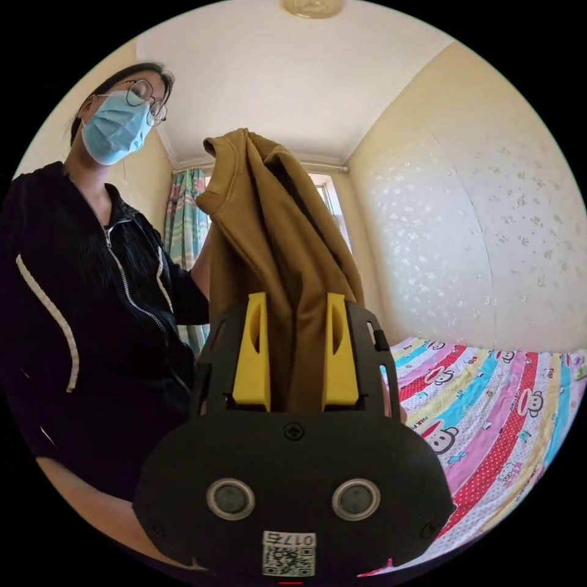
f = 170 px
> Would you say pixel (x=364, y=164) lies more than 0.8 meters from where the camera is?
yes
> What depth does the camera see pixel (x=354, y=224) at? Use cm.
approximately 184.7 centimeters
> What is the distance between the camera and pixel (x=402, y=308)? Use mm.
approximately 1547 millimeters
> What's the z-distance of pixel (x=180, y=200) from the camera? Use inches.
approximately 52.4 inches
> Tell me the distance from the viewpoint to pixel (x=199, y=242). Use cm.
approximately 139.2 centimeters
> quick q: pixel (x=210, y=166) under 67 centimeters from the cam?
no
